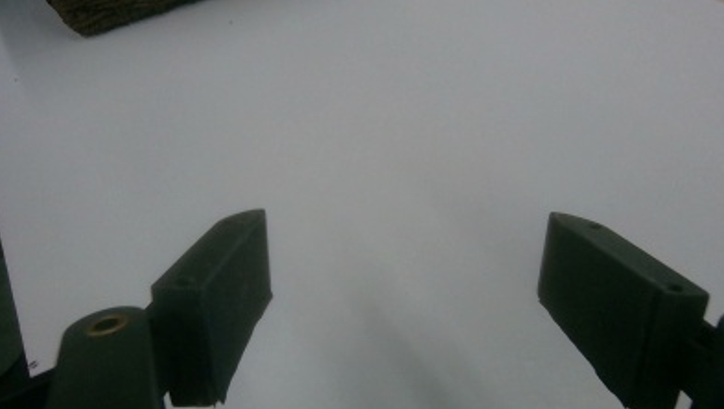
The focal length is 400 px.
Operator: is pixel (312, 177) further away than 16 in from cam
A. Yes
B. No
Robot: B
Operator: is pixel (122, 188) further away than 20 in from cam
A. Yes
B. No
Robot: B
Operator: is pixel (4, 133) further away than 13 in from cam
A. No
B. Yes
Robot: A
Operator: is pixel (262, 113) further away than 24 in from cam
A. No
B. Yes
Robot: A
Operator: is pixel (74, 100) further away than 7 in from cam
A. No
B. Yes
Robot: B
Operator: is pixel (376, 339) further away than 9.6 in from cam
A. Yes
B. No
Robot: B
